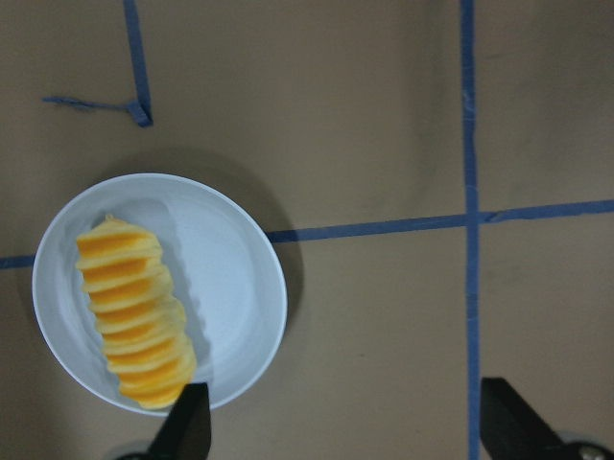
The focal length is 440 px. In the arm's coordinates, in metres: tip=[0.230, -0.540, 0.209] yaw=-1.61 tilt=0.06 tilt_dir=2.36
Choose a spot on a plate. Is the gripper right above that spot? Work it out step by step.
Plate: at (221, 259)
Going straight down, the gripper lands at: (335, 265)
Gap right in the picture ~ -0.094 m
Gap up in the picture ~ 0.006 m
Picture right, in the arm's axes = (cos(yaw), sin(yaw)) = (cos(-1.61), sin(-1.61)) = (-0.039, -0.999)
Picture up, in the arm's axes = (-sin(yaw), cos(yaw)) = (0.999, -0.039)
Move = gap right * picture right + gap up * picture up = -0.094 * (-0.039, -0.999) + 0.006 * (0.999, -0.039) = (0.010, 0.094) m
New position = tip + move = (0.230, -0.540) + (0.010, 0.094) = (0.240, -0.446) m
Distance to move = sqrt(0.010**2 + 0.094**2) = 0.095 m
Lined up (within 0.02 m)? 0.095 >= 0.02, so no
